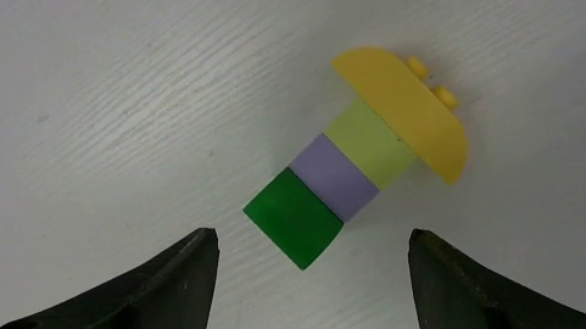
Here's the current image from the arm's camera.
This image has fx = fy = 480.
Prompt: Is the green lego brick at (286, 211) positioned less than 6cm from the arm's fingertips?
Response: yes

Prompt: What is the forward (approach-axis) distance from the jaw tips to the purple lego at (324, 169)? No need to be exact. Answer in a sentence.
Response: To be level with the purple lego at (324, 169), the gripper must still advance 4cm.

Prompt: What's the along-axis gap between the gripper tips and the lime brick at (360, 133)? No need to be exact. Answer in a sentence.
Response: Measured along the approach axis, the fingertips are short of the lime brick at (360, 133) by 5cm.

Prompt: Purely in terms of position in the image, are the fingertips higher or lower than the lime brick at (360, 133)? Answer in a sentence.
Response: The fingertips are lower in the image.

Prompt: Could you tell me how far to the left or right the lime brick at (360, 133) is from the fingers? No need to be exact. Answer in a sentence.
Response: Seen from the wrist camera, the lime brick at (360, 133) is offset from the fingertips by 2cm to the right.

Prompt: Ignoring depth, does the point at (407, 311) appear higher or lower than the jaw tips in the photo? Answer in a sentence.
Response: In the photo, the point at (407, 311) appears lower than the jaw tips.

